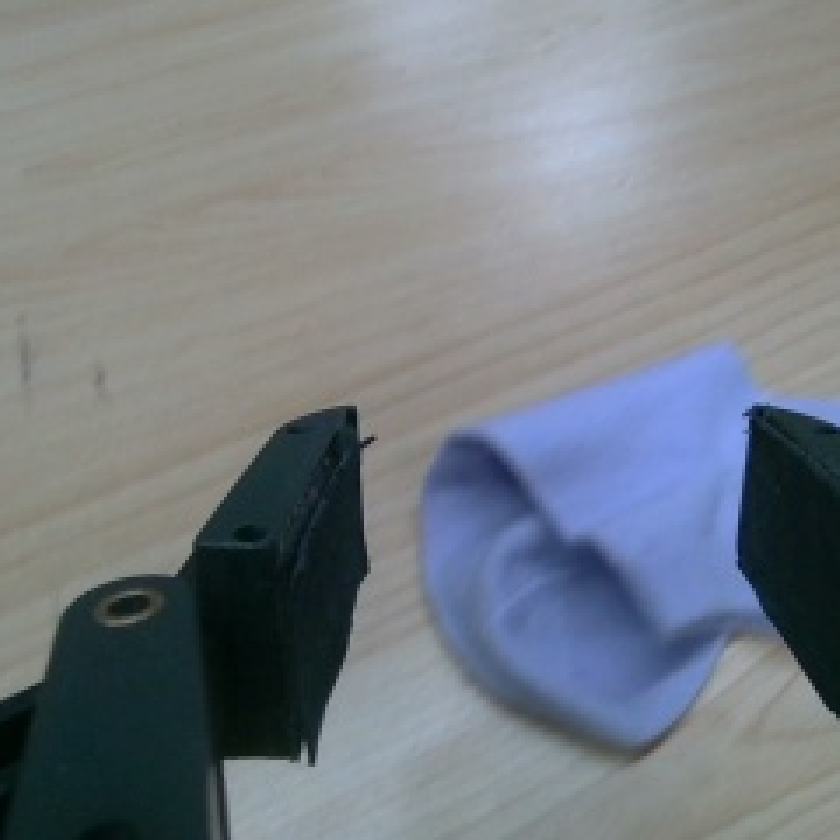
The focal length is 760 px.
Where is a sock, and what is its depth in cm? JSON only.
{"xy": [593, 596], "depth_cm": 17.8}
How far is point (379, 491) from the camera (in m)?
0.205
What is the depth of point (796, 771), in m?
0.163
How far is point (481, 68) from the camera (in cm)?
32.3
